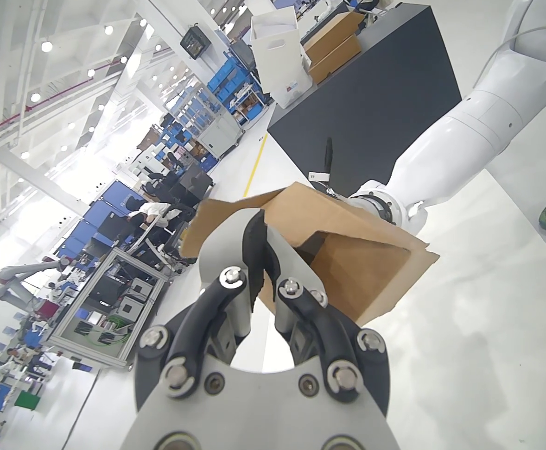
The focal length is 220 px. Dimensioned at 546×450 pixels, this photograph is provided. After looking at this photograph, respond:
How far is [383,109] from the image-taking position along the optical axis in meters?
0.949

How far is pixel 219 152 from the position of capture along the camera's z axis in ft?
20.306

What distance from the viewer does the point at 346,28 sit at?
83.4 centimetres

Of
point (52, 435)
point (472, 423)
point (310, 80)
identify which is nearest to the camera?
point (472, 423)

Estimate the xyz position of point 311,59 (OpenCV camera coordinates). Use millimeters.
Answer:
(163, -695, 927)

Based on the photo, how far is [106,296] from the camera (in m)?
2.931

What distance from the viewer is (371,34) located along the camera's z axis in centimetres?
91.2

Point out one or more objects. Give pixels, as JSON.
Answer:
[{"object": "carton", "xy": [356, 246]}]

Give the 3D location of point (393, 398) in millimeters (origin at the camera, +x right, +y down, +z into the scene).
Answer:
(201, 288, 353)

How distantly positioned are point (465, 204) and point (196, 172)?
4.793 metres

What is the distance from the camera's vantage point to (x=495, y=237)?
39.7 cm

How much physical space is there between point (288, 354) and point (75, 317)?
2.883 meters

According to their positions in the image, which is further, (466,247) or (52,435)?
(52,435)

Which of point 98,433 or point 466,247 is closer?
point 466,247

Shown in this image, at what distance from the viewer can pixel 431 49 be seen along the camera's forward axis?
78.0 centimetres

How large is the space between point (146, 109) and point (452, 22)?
321.46 inches

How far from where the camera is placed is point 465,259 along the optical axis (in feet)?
1.346

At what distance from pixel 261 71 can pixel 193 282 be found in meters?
2.334
